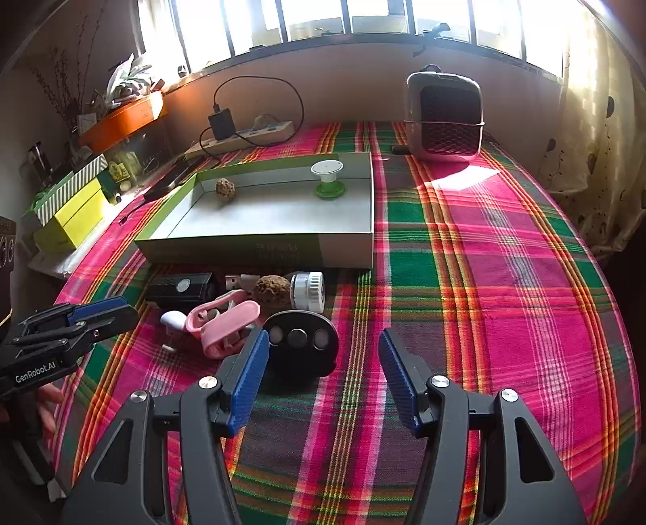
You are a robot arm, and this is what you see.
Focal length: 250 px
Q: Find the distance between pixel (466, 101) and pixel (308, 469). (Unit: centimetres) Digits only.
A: 40.5
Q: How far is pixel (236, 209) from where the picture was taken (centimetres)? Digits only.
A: 27.5
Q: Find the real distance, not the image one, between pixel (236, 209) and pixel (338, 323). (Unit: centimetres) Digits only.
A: 19.2
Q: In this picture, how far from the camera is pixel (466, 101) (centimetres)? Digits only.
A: 22.9
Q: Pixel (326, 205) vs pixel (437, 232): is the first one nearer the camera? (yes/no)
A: no
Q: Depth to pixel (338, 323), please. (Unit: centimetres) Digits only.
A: 16.1
